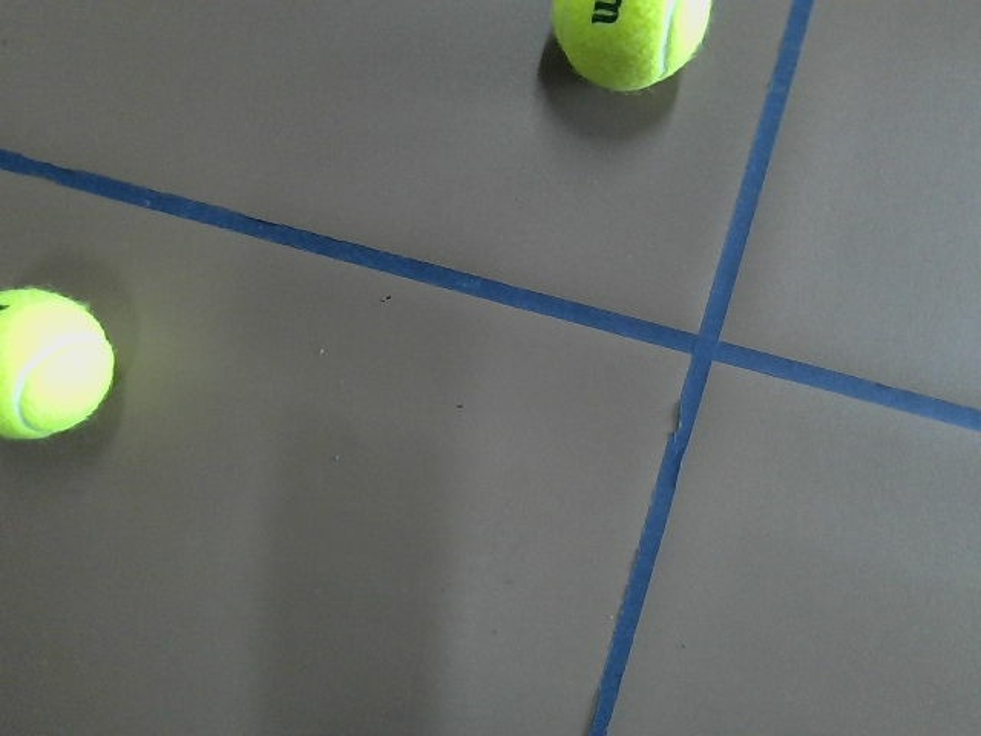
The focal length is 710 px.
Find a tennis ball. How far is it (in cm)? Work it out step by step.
Location: (55, 351)
Endpoints: (57, 295), (57, 431)
Size in pixels = 431 - 295 = 136 px
Actual size ~ 6.1 cm
Distance = focal length * actual size / size in pixels = 710 * 6.1 / 136 = 31.8 cm
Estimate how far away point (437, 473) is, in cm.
35.4
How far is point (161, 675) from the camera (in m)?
0.36
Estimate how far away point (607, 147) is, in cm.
34.8
